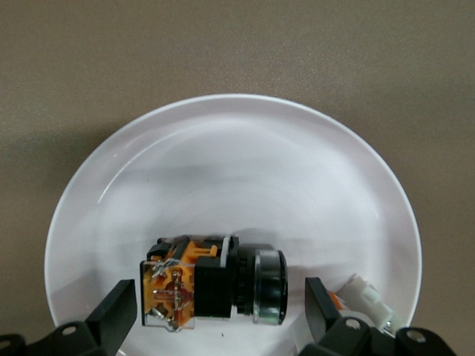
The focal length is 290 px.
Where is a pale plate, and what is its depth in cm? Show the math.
Pixel: (264, 170)
Edge pixels: (51, 225), (415, 225)
Span in the image = 415 - 51 = 364 px
Actual span ~ 17.1 cm
Depth = focal length * actual span / span in the image = 290 * 17.1 / 364 = 13.6 cm
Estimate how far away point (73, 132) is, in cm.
14.3
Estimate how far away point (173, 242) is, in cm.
15.4
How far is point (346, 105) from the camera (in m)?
0.145
